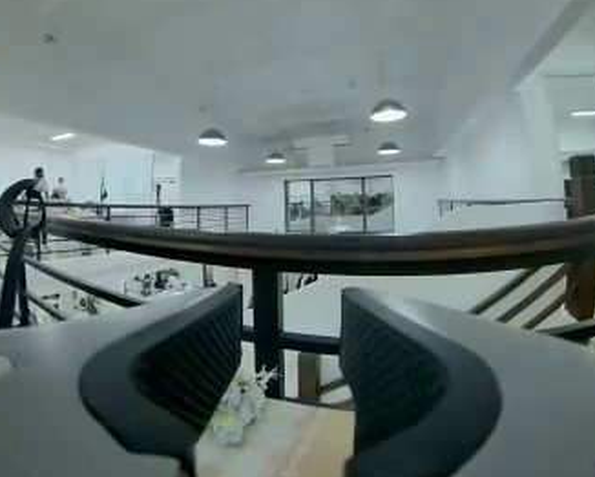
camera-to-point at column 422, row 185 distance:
5.73 meters
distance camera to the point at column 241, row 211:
6.57 meters
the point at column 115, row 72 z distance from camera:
3.21 meters
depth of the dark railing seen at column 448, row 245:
0.47 meters
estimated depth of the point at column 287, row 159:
6.18 meters
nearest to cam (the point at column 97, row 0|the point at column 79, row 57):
The point at column 97, row 0
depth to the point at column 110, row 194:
4.86 meters
